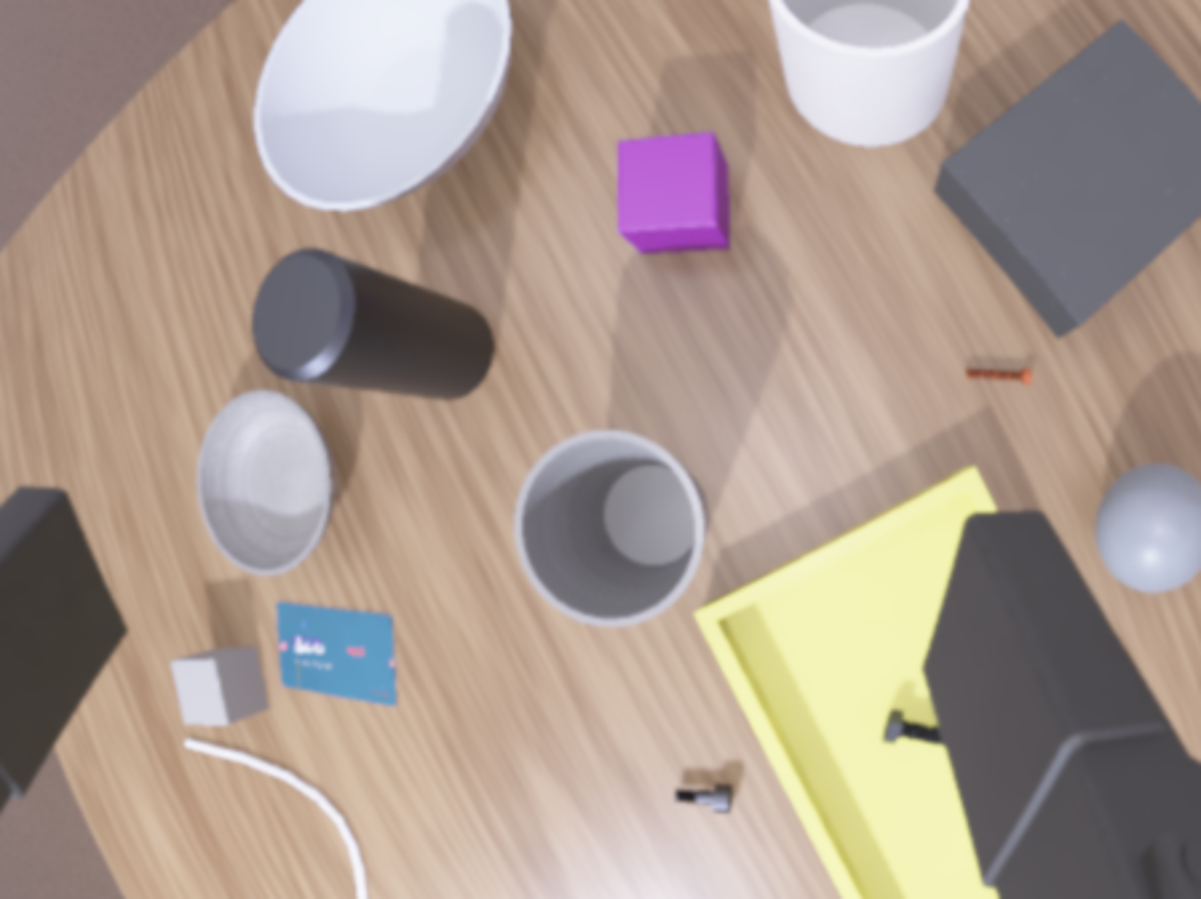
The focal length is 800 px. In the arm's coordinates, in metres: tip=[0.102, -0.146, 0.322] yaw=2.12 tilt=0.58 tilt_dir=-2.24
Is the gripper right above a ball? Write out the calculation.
Ball: pixel (1154, 528)
Where the gripper would land: (765, 485)
Offset right in the image ≈ 0.169 m
Offset up in the image ≈ -0.015 m
Image right, in the arm's axes = (cos(yaw), sin(yaw)) = (cos(2.12), sin(2.12)) = (-0.522, 0.853)
Image up, in the arm's axes = (-sin(yaw), cos(yaw)) = (-0.853, -0.522)
Move = offset right * image right + offset up * image up = 0.169 * (-0.522, 0.853) + (-0.015) * (-0.853, -0.522) = (-0.075, 0.152) m
Goal = tip + move = (0.102, -0.146) + (-0.075, 0.152) = (0.027, 0.006) m
Distance to move = sqrt((-0.075)^2 + 0.152^2) = 0.169 m
Lined up (within 0.02 m)? 0.169 >= 0.02, so no
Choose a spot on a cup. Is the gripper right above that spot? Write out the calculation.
Cup: pixel (611, 528)
Where the gripper would land: (765, 485)
Offset right in the image ≈ -0.075 m
Offset up in the image ≈ -0.022 m
Image right, in the arm's axes = (cos(yaw), sin(yaw)) = (cos(2.12), sin(2.12)) = (-0.522, 0.853)
Image up, in the arm's axes = (-sin(yaw), cos(yaw)) = (-0.853, -0.522)
Move = offset right * image right + offset up * image up = -0.075 * (-0.522, 0.853) + (-0.022) * (-0.853, -0.522) = (0.058, -0.052) m
Goal = tip + move = (0.102, -0.146) + (0.058, -0.052) = (0.160, -0.198) m
Distance to move = sqrt(0.058^2 + (-0.052)^2) = 0.078 m
Lined up (within 0.02 m)? 0.078 >= 0.02, so no
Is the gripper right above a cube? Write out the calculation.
Cube: pixel (675, 193)
Where the gripper would land: (765, 485)
Offset right in the image ≈ -0.035 m
Offset up in the image ≈ 0.128 m
Image right, in the arm's axes = (cos(yaw), sin(yaw)) = (cos(2.12), sin(2.12)) = (-0.522, 0.853)
Image up, in the arm's axes = (-sin(yaw), cos(yaw)) = (-0.853, -0.522)
Move = offset right * image right + offset up * image up = -0.035 * (-0.522, 0.853) + 0.128 * (-0.853, -0.522) = (-0.091, -0.097) m
Goal = tip + move = (0.102, -0.146) + (-0.091, -0.097) = (0.011, -0.243) m
Distance to move = sqrt((-0.091)^2 + (-0.097)^2) = 0.133 m
Lined up (within 0.02 m)? 0.133 >= 0.02, so no
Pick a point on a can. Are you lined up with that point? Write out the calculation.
Can: pixel (367, 330)
Where the gripper would land: (765, 485)
Offset right in the image ≈ -0.139 m
Offset up in the image ≈ 0.060 m
Image right, in the arm's axes = (cos(yaw), sin(yaw)) = (cos(2.12), sin(2.12)) = (-0.522, 0.853)
Image up, in the arm's axes = (-sin(yaw), cos(yaw)) = (-0.853, -0.522)
Move = offset right * image right + offset up * image up = -0.139 * (-0.522, 0.853) + 0.060 * (-0.853, -0.522) = (0.021, -0.150) m
Goal = tip + move = (0.102, -0.146) + (0.021, -0.150) = (0.123, -0.296) m
Distance to move = sqrt(0.021^2 + (-0.150)^2) = 0.151 m
Lined up (within 0.02 m)? 0.151 >= 0.02, so no
